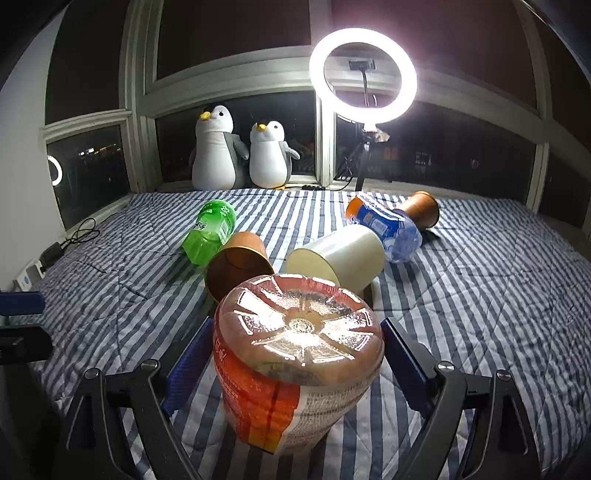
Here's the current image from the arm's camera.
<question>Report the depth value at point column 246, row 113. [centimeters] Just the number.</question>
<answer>65.4</answer>
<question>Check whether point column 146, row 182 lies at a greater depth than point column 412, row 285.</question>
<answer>Yep</answer>
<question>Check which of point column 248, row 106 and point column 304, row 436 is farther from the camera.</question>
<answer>point column 248, row 106</answer>
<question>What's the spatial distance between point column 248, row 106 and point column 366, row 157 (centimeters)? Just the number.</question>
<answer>43.2</answer>
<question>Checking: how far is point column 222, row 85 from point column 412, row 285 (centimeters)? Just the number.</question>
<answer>76.8</answer>
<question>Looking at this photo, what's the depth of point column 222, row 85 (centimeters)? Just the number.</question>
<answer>56.0</answer>
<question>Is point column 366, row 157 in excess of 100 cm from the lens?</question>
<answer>Nope</answer>
